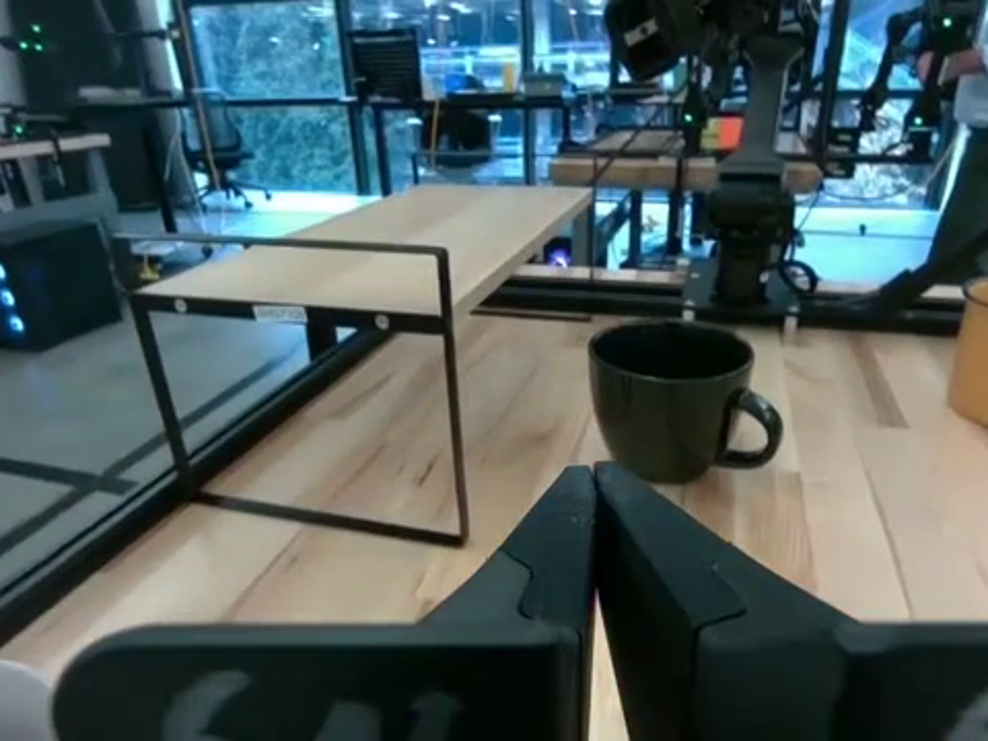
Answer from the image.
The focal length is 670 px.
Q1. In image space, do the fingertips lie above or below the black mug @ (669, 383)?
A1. In the picture, the fingertips are below the black mug @ (669, 383).

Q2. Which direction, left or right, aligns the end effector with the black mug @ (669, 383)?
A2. To line up with the black mug @ (669, 383), the gripper must shift right.

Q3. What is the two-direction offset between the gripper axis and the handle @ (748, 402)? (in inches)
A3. To line the gripper up with the handle @ (748, 402) in its own frame, it should move 5.1 inches to the right and 4.1 inches down.

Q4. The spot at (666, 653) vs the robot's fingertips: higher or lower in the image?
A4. In the image, the spot at (666, 653) appears lower than the robot's fingertips.

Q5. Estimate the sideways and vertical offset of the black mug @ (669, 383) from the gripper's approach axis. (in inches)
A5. To center the black mug @ (669, 383) on the tool axis, the gripper moves 3.0 inches to the right and 3.4 inches down.

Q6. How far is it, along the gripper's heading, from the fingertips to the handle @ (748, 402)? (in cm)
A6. Along where the gripper points, the separation between its tips and the handle @ (748, 402) is 30.0 centimeters.

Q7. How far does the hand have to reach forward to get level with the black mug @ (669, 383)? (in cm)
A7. In the gripper's forward direction, the gap from the tips to the black mug @ (669, 383) measures 28.2 centimeters.

